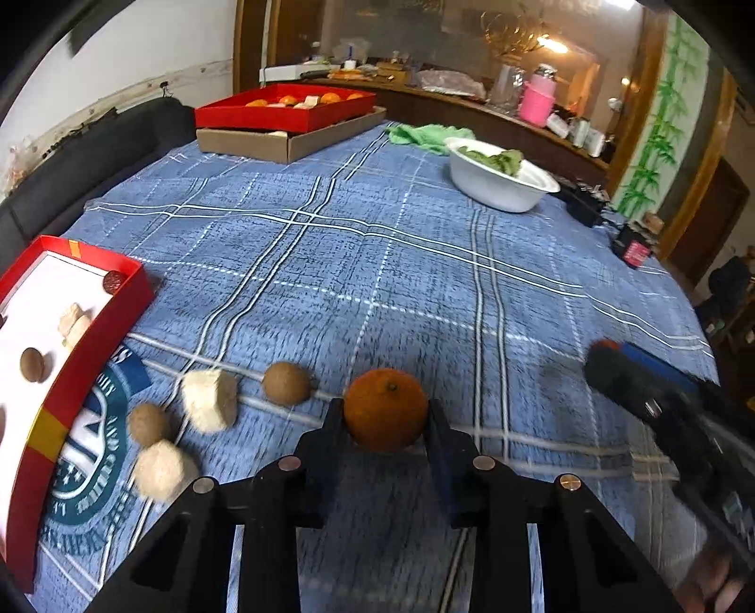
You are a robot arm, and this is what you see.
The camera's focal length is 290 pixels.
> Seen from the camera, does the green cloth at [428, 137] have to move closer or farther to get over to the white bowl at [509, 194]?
closer
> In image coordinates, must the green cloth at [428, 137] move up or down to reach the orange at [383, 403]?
down
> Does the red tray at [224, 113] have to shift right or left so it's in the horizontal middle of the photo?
right
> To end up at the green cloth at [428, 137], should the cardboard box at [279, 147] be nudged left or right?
right
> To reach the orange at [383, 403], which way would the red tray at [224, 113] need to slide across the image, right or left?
right
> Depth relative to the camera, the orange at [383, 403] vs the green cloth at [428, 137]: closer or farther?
closer
